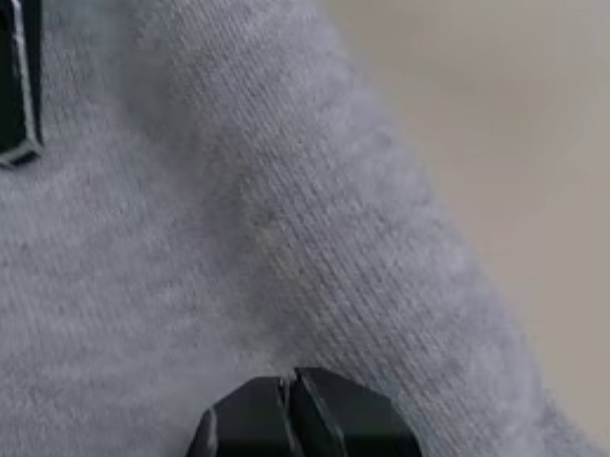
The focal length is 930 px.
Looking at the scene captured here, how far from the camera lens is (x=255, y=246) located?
10.6 centimetres

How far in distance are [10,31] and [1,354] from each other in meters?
0.046

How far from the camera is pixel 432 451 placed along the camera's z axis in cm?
8.8

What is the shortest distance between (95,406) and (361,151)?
4.2 centimetres

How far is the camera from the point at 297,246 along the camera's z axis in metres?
0.103

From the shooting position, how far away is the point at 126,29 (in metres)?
0.128

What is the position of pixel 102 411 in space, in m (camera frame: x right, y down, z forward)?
(-0.021, 0.019, 0.092)

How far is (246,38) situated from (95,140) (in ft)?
0.079

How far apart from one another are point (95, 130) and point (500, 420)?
0.212 ft

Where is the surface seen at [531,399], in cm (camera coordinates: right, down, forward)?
(2.4, 1.8, 9.7)

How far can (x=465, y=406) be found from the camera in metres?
0.091

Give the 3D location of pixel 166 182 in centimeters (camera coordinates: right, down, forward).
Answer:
(-1.7, -0.6, 11.5)

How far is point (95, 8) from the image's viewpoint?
0.133 meters

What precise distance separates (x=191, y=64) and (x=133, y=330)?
36 mm

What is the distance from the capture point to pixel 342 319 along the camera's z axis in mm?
98

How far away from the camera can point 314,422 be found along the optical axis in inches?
2.98

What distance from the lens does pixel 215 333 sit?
10.1 cm
